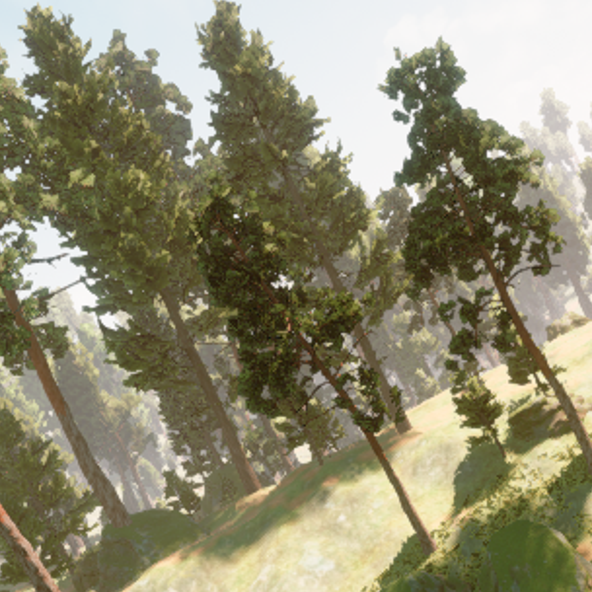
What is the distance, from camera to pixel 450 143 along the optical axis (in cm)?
3326

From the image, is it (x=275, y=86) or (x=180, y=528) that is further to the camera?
(x=275, y=86)

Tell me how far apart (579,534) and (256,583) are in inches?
823

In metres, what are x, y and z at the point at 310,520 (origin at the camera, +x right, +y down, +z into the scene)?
(1.06, 16.28, 43.14)

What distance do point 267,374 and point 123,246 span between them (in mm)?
26645

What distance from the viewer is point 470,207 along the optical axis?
111ft

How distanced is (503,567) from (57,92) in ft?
175

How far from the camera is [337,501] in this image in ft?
143

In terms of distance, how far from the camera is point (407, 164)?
36319mm

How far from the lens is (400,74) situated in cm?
3401

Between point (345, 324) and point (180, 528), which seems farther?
point (180, 528)

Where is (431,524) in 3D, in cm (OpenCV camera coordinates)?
(843, 1431, 3725)

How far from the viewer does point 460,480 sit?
3979 cm

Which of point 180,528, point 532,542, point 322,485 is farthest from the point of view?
point 180,528

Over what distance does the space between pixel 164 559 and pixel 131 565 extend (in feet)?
12.7

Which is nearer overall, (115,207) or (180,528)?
(180,528)

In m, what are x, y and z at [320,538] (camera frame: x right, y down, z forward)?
(1.69, 16.82, 41.24)

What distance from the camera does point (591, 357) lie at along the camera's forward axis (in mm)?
46704

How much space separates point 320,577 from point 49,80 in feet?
173

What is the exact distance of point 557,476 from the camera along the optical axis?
3363 centimetres

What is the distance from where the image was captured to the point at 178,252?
192 ft

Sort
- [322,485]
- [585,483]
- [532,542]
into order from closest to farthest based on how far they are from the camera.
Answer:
[532,542] < [585,483] < [322,485]

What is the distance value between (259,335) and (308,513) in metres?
17.2
